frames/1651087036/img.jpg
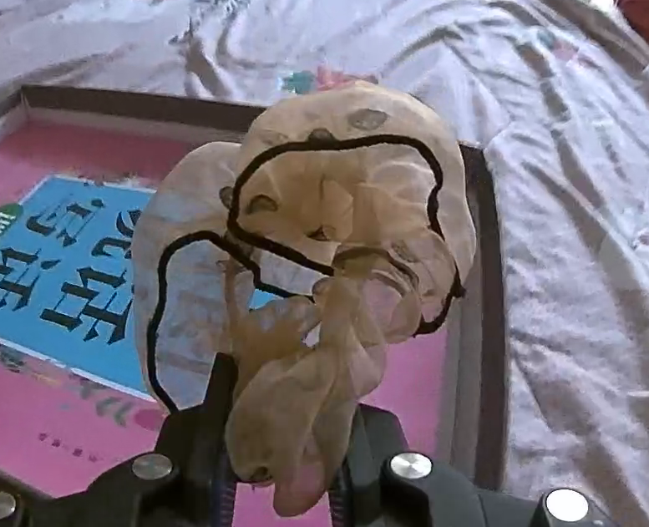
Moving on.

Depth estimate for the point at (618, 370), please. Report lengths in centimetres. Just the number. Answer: 19.3
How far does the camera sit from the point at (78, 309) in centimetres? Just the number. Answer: 19.3
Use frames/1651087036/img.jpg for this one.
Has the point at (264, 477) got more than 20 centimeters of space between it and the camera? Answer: no
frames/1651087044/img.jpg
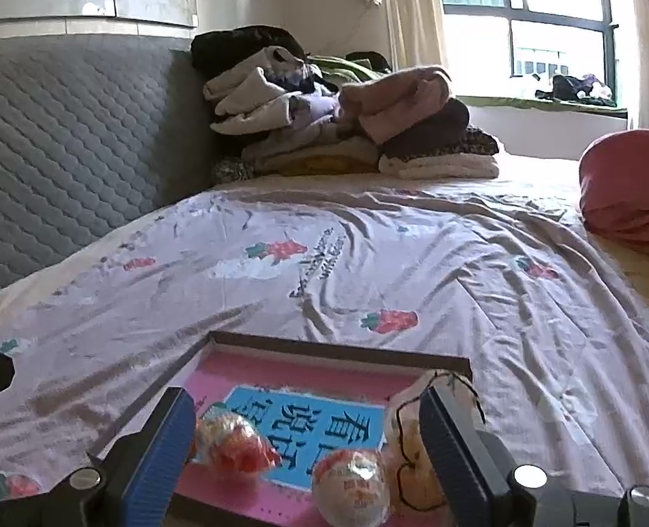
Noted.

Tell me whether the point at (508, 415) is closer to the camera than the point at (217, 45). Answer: yes
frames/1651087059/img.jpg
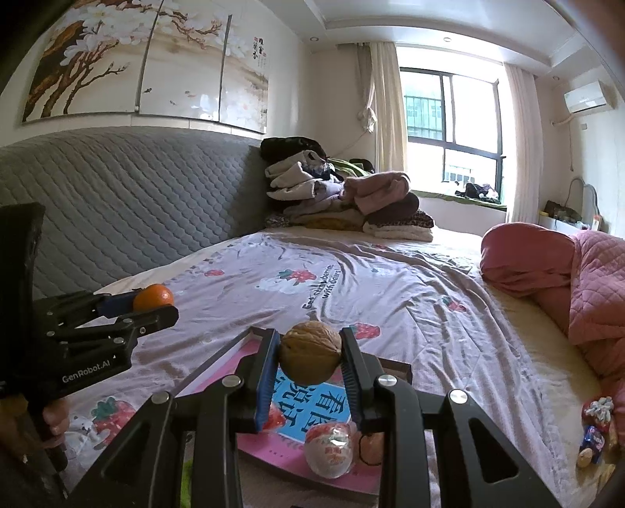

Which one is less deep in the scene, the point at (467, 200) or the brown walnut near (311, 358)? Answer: brown walnut near (311, 358)
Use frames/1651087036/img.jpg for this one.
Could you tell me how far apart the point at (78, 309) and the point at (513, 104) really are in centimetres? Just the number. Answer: 33.1
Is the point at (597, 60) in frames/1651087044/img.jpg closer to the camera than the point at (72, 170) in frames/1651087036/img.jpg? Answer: no
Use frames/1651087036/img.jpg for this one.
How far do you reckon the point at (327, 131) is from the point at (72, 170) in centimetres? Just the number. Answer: 21.8
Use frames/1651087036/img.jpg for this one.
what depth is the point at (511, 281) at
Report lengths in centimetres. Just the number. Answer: 23.1
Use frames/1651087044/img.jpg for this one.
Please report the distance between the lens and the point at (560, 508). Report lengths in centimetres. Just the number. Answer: 6.1
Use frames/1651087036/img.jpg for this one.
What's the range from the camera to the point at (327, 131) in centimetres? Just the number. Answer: 10.5
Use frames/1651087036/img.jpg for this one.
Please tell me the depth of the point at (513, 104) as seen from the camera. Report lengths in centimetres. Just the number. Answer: 36.3
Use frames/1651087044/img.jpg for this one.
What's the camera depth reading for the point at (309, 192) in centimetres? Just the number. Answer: 103.4
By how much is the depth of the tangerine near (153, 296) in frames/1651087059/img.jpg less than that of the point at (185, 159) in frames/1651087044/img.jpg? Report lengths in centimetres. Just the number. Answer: 115.9
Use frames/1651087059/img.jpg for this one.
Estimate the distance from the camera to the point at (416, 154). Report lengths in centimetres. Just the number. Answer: 280.4
